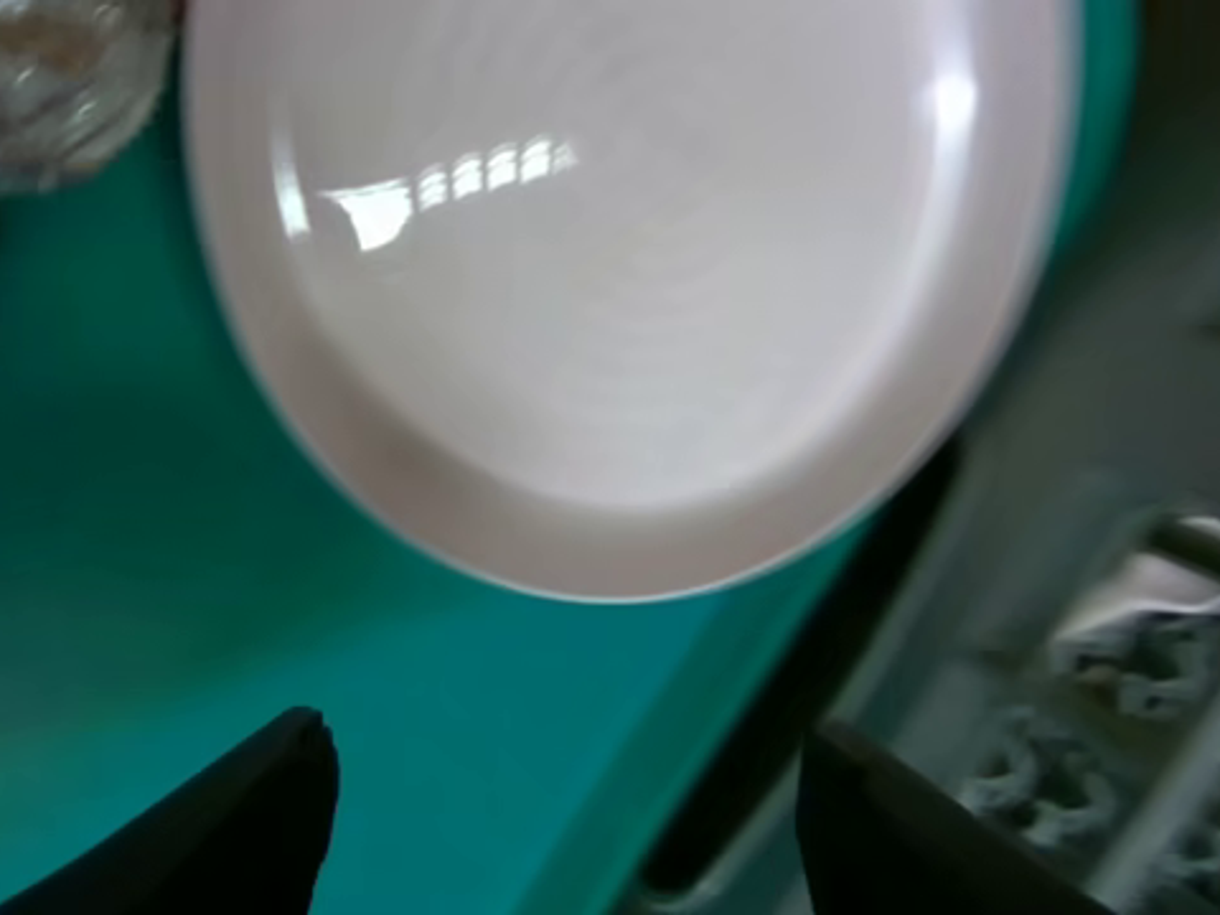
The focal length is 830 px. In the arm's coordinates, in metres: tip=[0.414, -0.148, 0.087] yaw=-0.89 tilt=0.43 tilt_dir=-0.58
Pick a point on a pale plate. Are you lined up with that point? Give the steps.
Pale plate: pixel (626, 240)
Going straight down, the gripper lands at: (413, 521)
Error right in the image ≈ 0.050 m
Error up in the image ≈ 0.051 m
Image right, in the arm's axes = (cos(yaw), sin(yaw)) = (cos(-0.89), sin(-0.89)) = (0.629, -0.777)
Image up, in the arm's axes = (-sin(yaw), cos(yaw)) = (0.777, 0.629)
Move = error right × image right + error up × image up = 0.050 × (0.629, -0.777) + 0.051 × (0.777, 0.629) = (0.071, -0.007) m
Target = tip + move = (0.414, -0.148) + (0.071, -0.007) = (0.485, -0.155) m
Length of the move = √(0.071² + (-0.007)²) = 0.071 m
Lined up (within 0.02 m)? 0.071 ≥ 0.02, so no
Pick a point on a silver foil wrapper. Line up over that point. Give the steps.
Silver foil wrapper: pixel (26, 77)
Going straight down, the gripper lands at: (413, 521)
Error right in the image ≈ -0.050 m
Error up in the image ≈ 0.074 m
Image right, in the arm's axes = (cos(yaw), sin(yaw)) = (cos(-0.89), sin(-0.89)) = (0.629, -0.777)
Image up, in the arm's axes = (-sin(yaw), cos(yaw)) = (0.777, 0.629)
Move = error right × image right + error up × image up = -0.050 × (0.629, -0.777) + 0.074 × (0.777, 0.629) = (0.026, 0.085) m
Target = tip + move = (0.414, -0.148) + (0.026, 0.085) = (0.440, -0.063) m
Length of the move = √(0.026² + 0.085²) = 0.089 m
Lined up before the move (within 0.02 m)? 0.089 ≥ 0.02, so no
